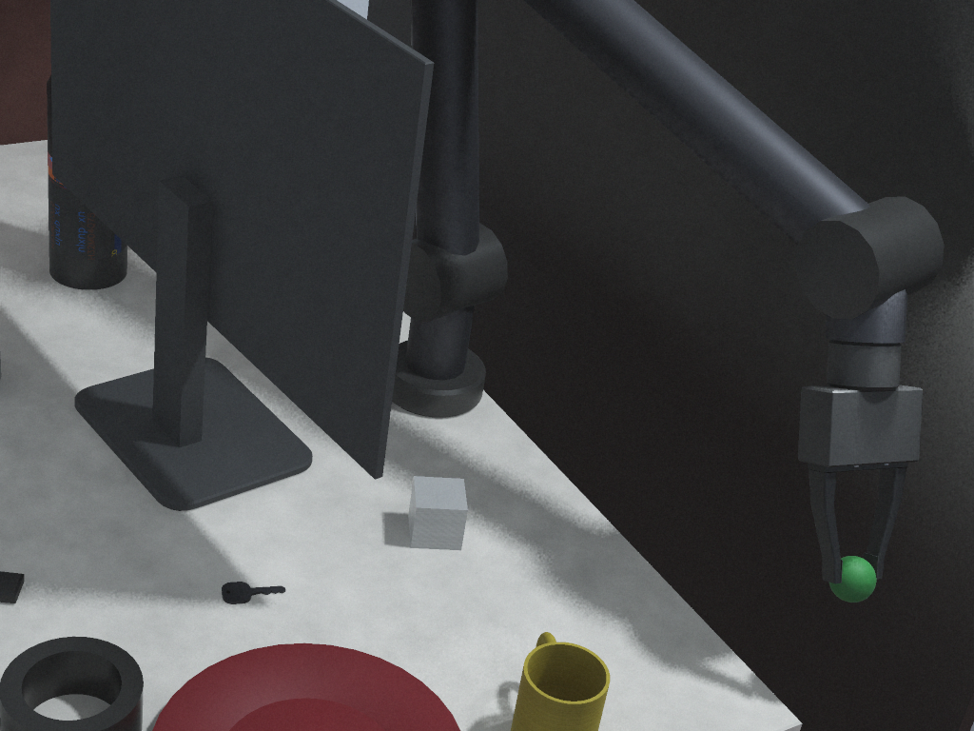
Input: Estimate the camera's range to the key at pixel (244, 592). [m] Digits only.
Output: 1.44
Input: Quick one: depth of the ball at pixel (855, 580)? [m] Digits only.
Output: 1.36
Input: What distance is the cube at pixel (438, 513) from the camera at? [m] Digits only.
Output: 1.51
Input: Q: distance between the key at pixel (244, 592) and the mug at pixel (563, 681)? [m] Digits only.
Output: 0.30
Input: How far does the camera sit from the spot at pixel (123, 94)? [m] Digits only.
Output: 1.55
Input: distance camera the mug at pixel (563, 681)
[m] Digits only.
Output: 1.35
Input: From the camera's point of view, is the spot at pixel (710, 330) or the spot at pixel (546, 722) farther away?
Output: spot at pixel (710, 330)
